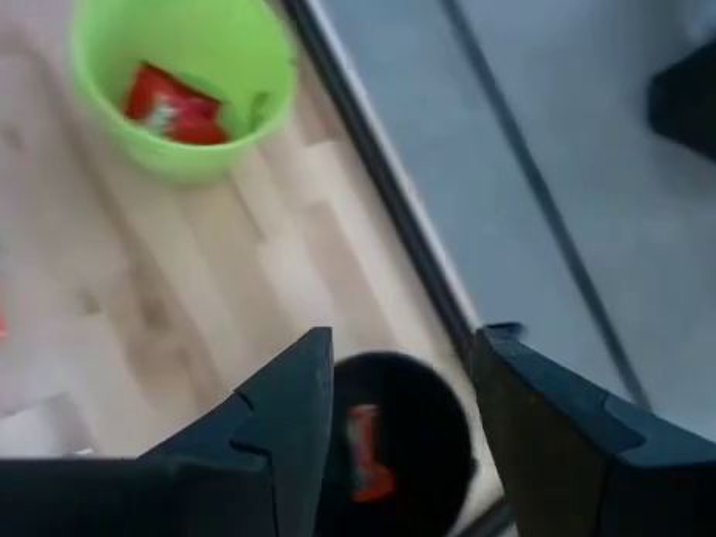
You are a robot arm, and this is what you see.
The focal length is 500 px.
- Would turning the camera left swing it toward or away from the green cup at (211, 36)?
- toward
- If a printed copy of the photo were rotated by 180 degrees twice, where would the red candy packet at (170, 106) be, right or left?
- left
